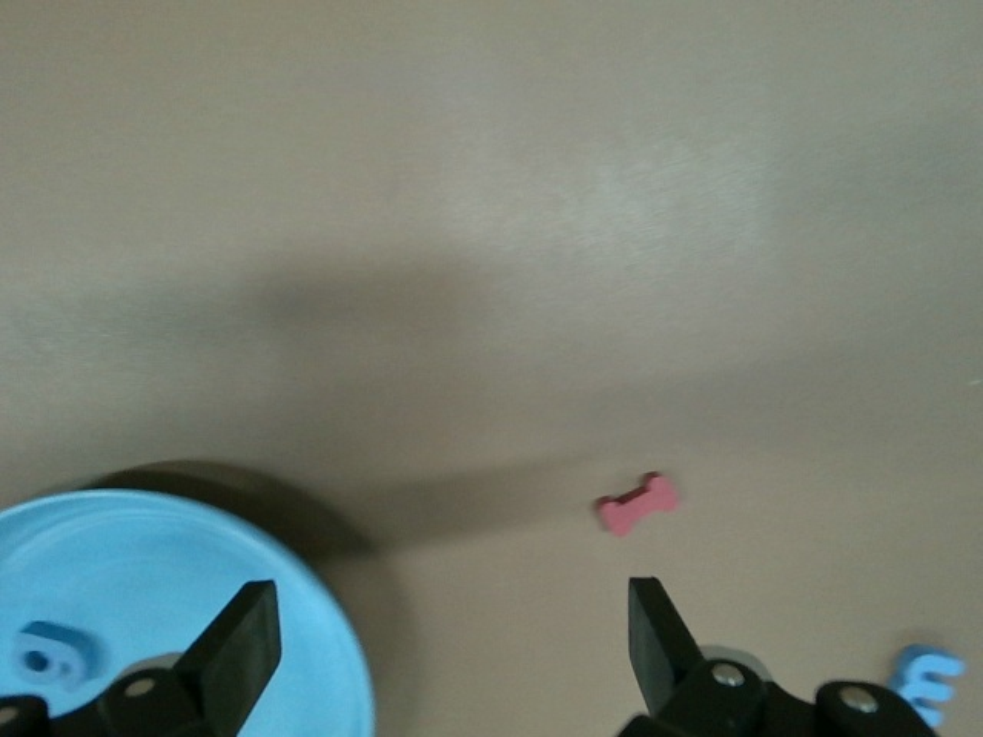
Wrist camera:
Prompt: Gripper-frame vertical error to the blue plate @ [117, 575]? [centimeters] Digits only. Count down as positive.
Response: 3.9

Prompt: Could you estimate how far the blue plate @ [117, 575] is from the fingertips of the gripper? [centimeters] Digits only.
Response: 18.0

